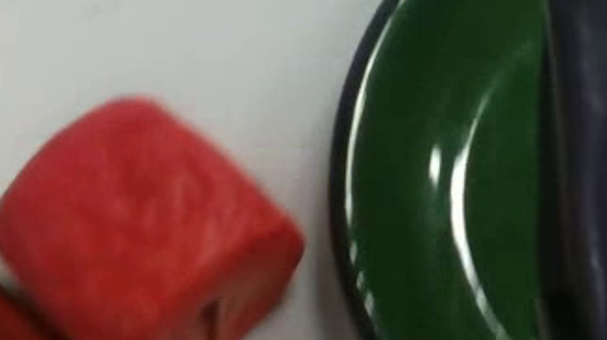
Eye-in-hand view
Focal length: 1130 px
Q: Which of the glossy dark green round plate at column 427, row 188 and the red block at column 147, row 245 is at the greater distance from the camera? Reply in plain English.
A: Of the pair the glossy dark green round plate at column 427, row 188 and the red block at column 147, row 245, the one farther out is the glossy dark green round plate.
